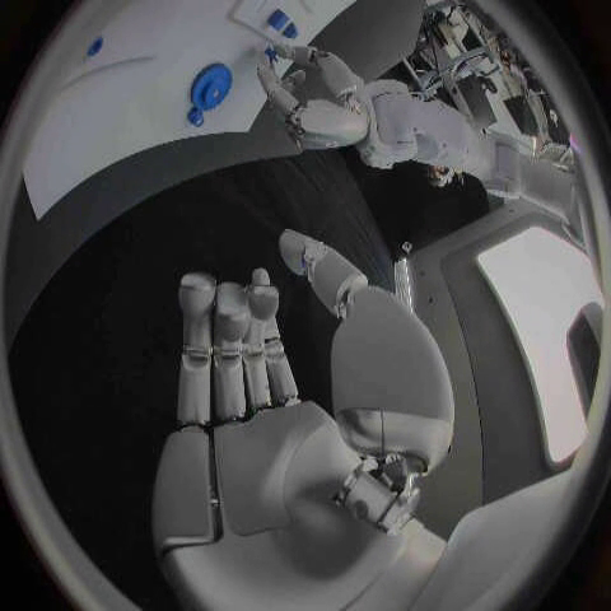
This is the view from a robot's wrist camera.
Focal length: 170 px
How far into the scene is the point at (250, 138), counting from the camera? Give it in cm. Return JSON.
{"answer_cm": 33.5}
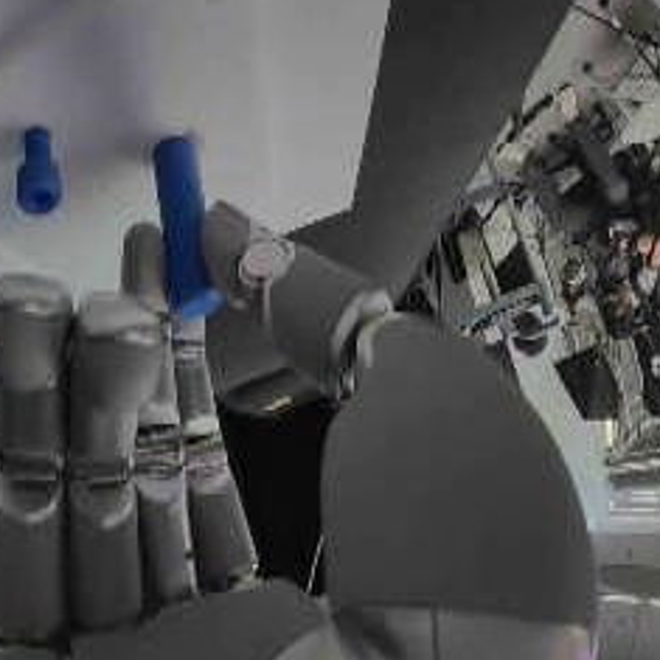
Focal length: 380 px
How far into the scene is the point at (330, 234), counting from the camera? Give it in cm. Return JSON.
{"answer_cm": 26.9}
